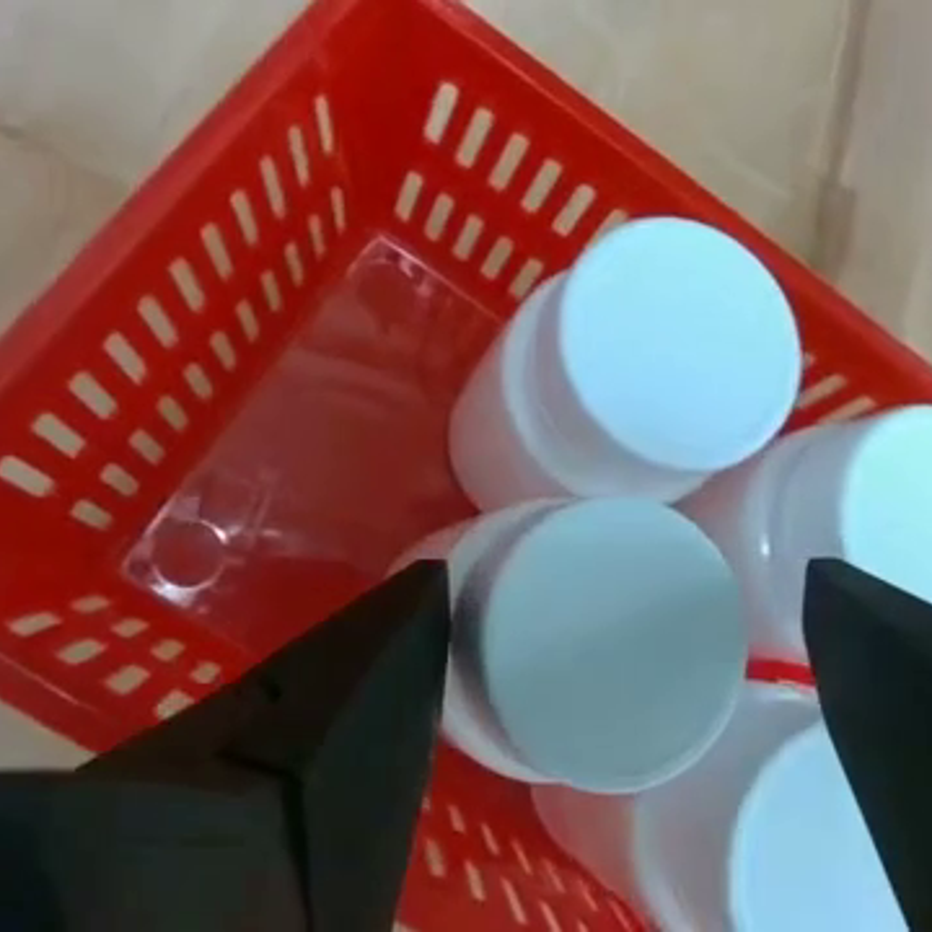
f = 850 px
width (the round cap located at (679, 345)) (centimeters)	3.5
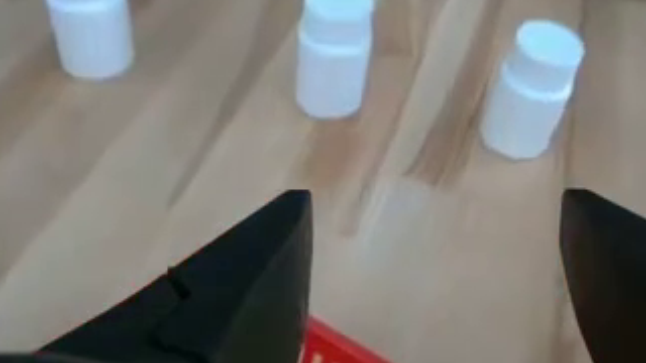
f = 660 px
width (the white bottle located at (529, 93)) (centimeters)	3.8
